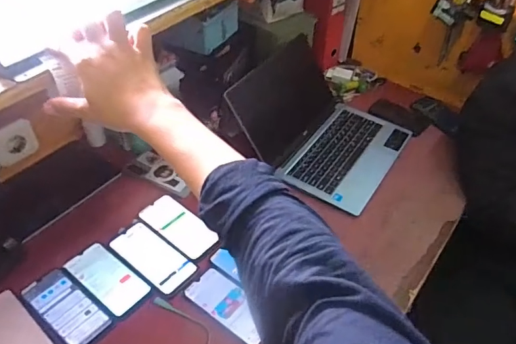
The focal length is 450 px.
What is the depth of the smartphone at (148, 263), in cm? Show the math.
Opposite edges: (122, 231), (184, 283)
Actual size parallel to the image plane ≈ 14.6 cm
Apparent size = √((184 - 122)² + (283 - 231)²) = 81 px
Distance = focal length × actual size / apparent size = 450 × 14.6 / 81 = 81.1 cm
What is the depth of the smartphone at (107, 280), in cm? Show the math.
Opposite edges: (81, 253), (136, 304)
Actual size parallel to the image plane ≈ 13.0 cm
Apparent size = √((136 - 81)² + (304 - 253)²) = 75 px
Distance = focal length × actual size / apparent size = 450 × 13.0 / 75 = 78.0 cm
